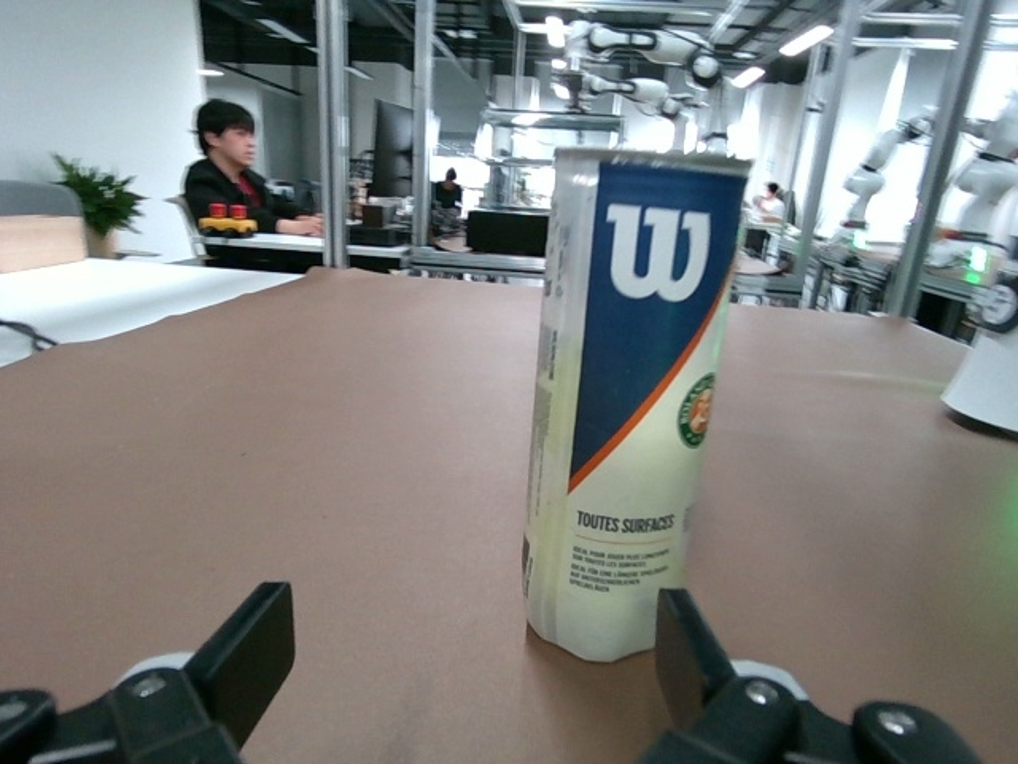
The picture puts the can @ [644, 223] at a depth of 20.8cm.
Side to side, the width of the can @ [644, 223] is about 7.0cm.
